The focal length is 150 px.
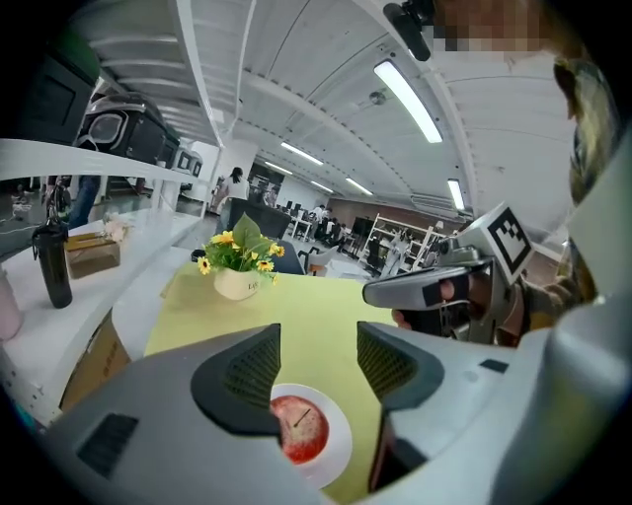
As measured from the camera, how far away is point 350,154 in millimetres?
3309

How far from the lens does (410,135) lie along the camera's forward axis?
73.71 inches

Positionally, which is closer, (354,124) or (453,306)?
(453,306)

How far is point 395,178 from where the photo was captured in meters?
3.42

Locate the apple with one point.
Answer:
[298,429]

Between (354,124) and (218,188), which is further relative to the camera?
(218,188)

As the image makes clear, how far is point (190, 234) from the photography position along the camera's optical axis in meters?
1.45

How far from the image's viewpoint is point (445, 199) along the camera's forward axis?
3071 mm

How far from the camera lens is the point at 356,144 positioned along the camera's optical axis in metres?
2.62

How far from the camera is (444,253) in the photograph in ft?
0.50

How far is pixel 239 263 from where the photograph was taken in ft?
1.07

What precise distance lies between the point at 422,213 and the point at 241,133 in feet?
20.01

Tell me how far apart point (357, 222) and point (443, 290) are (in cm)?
516.4

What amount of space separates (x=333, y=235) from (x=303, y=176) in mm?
2269

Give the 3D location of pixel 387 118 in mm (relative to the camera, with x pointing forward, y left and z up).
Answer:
(1750, -1072, 2084)

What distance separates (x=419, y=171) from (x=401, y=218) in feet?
6.05

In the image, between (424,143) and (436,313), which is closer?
(436,313)

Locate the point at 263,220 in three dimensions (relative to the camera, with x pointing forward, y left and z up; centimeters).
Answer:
(111.1, 43.6, 24.4)
